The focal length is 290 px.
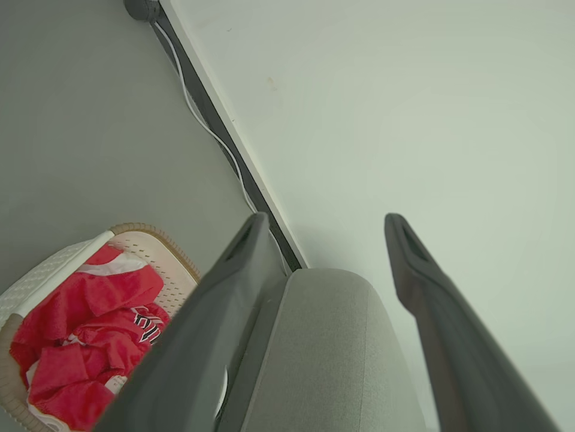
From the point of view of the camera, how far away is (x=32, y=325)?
0.312m

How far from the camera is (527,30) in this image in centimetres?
38.6

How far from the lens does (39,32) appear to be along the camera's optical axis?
1.228 ft

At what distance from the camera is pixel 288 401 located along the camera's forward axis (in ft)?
1.633

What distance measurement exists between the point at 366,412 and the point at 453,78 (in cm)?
57.8

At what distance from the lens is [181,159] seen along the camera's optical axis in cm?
57.3

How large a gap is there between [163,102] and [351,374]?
0.592m

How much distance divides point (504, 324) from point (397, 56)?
33.44 inches

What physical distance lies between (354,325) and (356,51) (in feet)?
1.653

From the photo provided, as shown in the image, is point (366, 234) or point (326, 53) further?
point (366, 234)

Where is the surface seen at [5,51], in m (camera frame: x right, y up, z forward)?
(-0.327, 0.191, 0.341)

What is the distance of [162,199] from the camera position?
0.526 meters

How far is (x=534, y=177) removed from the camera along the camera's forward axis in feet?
1.725

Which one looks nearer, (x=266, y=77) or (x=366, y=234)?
(x=266, y=77)

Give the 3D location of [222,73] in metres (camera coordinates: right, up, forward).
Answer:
(-0.127, 0.279, 0.575)

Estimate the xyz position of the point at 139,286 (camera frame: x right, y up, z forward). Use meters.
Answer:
(-0.181, -0.086, 0.374)

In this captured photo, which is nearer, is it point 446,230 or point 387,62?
point 387,62

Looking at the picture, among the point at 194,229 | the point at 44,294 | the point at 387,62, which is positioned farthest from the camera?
the point at 194,229

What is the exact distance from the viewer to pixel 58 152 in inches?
15.32

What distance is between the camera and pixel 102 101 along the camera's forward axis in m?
0.445

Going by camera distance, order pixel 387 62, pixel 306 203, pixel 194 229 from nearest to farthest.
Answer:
pixel 387 62 → pixel 194 229 → pixel 306 203

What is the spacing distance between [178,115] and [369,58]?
0.369 metres

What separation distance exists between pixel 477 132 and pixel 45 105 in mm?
669
